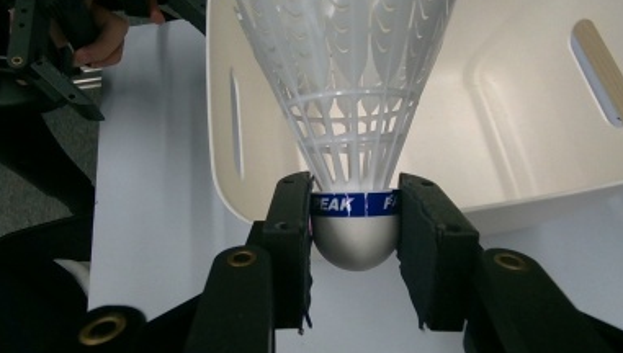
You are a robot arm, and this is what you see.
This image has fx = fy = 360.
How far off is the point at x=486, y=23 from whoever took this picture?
Somewhere near 30.6 centimetres.
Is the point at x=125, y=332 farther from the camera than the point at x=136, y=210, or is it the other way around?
The point at x=136, y=210 is the more distant one.
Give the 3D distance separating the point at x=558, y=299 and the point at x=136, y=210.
It's about 33.9 centimetres.
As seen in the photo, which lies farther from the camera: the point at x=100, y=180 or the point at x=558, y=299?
The more distant is the point at x=100, y=180.
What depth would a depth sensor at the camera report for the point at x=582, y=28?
Looks like 25.9 centimetres.
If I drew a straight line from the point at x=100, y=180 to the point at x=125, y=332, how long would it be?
33.4 centimetres or so.
